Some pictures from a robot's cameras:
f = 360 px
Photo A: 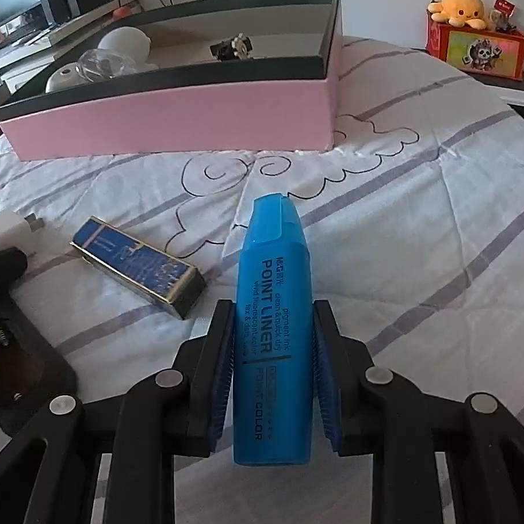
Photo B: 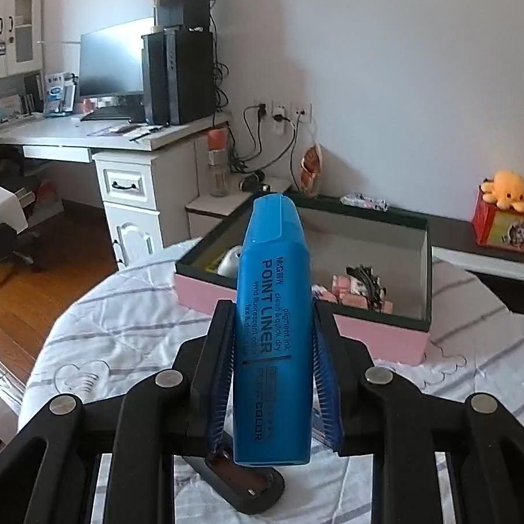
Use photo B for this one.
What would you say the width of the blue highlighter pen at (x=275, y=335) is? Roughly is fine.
2 cm
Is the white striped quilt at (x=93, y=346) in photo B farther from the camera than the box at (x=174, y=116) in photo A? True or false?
True
